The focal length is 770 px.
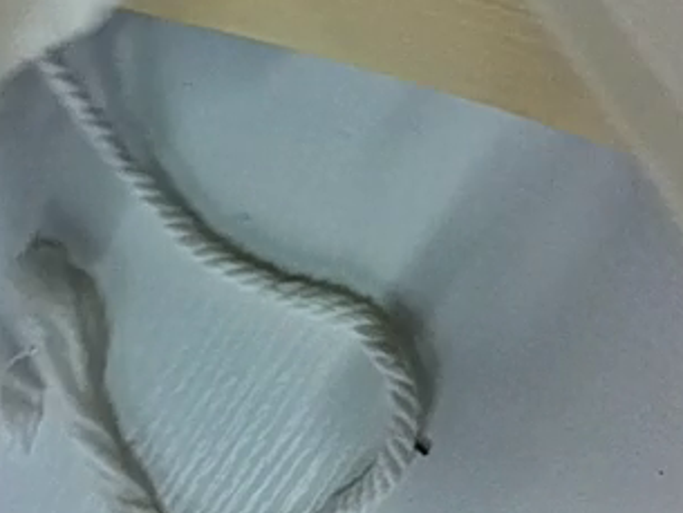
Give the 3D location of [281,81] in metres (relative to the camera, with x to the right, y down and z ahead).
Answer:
(-0.014, -0.041, 0.176)

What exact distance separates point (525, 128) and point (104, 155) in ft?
0.343

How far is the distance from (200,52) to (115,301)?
6.5 centimetres

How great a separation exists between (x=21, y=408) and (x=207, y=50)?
107 millimetres

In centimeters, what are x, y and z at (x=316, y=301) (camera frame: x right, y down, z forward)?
(-0.5, 1.0, 16.9)

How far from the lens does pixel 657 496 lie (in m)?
0.144

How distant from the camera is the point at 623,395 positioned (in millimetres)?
148

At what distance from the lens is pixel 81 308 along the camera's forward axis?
18.9 centimetres

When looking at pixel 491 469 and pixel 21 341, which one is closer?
pixel 491 469

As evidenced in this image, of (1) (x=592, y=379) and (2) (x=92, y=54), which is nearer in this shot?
(1) (x=592, y=379)

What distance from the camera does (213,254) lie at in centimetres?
17.8

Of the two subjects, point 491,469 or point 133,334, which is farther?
point 133,334

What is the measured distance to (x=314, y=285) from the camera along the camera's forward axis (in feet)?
0.557

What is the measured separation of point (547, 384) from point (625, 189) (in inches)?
1.69

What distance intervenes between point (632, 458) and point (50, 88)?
17.2 centimetres

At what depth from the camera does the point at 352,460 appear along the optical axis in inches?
6.46

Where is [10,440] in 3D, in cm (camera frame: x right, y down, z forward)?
(-9.1, 5.0, 19.4)

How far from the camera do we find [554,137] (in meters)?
0.156

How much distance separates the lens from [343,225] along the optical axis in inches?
6.66

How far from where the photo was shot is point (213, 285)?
0.177 m

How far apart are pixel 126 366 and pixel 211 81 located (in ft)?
0.239
